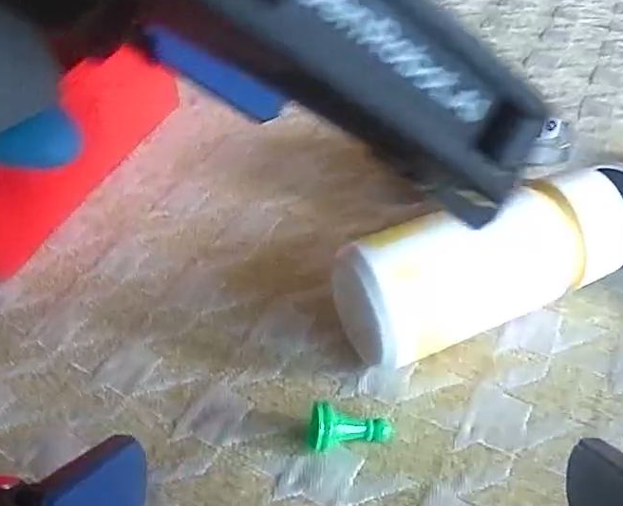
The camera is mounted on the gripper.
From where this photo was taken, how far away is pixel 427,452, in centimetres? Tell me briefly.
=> 21.4 centimeters, roughly.
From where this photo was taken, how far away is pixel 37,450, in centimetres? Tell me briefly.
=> 22.8 centimeters, roughly.
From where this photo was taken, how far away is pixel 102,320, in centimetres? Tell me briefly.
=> 27.6 centimeters, roughly.
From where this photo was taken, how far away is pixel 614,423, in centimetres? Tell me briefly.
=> 21.4 centimeters, roughly.
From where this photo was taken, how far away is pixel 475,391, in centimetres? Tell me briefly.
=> 23.1 centimeters, roughly.
